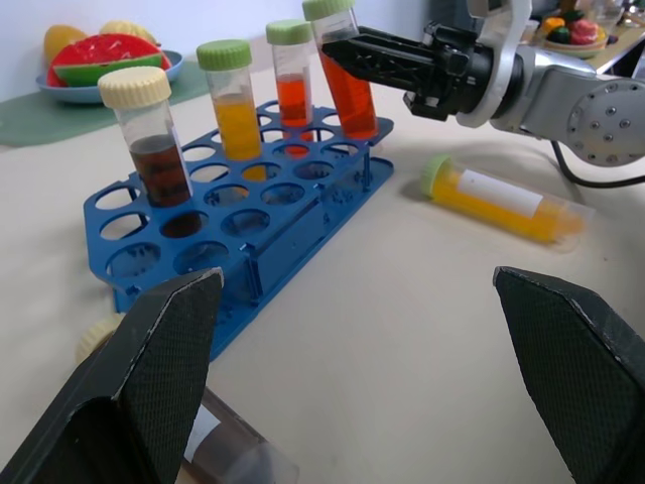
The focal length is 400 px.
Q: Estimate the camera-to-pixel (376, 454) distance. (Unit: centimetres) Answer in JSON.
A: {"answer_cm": 16.6}
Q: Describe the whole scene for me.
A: A rack on a pale table holds capped tubes of coloured liquid, and two more tubes lie on the table. Another robot gripper reaches in from the upper right towards one of the tubes. Plates of what look like fruit and vegetables sit in the background.
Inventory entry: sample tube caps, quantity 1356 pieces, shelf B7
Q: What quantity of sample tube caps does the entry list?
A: The entry lists 1356 pieces.
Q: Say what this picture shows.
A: It shows a robot's view of a table with capped tubes of liquid, some standing in a rack and some lying down, while a second robot arm reaches in.
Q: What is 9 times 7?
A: 9 times 7 is 63.
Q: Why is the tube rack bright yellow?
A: It isn't; the rack is blue.
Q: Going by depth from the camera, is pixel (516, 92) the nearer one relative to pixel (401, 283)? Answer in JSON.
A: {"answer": false}
